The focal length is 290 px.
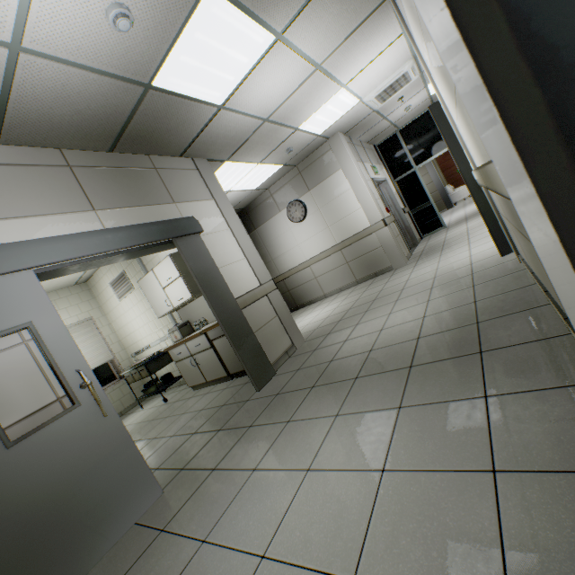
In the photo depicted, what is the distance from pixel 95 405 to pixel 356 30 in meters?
4.81

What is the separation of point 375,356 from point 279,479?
1.45 meters

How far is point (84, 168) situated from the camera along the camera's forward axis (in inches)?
118

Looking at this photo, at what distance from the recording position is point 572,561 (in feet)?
2.75

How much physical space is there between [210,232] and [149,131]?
53.0 inches

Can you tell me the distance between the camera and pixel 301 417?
2.43 m

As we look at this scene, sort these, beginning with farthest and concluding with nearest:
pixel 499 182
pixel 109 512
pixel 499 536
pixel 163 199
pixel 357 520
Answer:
pixel 163 199 → pixel 109 512 → pixel 357 520 → pixel 499 182 → pixel 499 536

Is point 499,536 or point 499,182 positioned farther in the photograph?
point 499,182

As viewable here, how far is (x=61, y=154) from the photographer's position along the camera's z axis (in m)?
2.88

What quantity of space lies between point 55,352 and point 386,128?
28.9 ft

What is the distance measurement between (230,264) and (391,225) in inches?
177

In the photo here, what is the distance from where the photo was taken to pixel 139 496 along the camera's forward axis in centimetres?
227

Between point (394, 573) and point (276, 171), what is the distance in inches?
266

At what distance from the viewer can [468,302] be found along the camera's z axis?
2891 mm

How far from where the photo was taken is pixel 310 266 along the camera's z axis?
7719 mm

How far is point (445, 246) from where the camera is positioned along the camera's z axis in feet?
20.1

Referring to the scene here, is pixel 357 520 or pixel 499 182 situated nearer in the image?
pixel 499 182

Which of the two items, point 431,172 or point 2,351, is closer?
point 2,351

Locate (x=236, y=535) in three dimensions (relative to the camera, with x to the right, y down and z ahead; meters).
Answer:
(-0.28, 1.36, 1.58)

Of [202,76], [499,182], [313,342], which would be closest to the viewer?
[499,182]

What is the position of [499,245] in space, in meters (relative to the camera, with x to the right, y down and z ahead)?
(2.60, -0.51, 3.54)

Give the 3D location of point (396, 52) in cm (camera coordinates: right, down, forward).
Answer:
(168, -361, 441)

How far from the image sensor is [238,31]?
265cm
